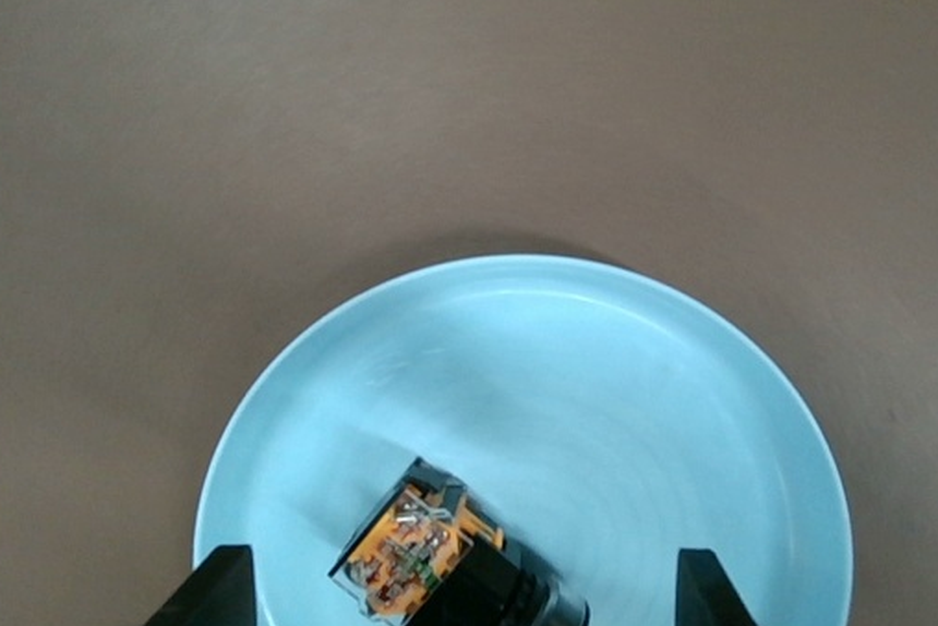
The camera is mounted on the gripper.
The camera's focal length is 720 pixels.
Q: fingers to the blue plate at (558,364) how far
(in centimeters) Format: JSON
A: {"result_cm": 7.1}
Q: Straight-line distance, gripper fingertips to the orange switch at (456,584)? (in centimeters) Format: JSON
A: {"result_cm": 3.0}
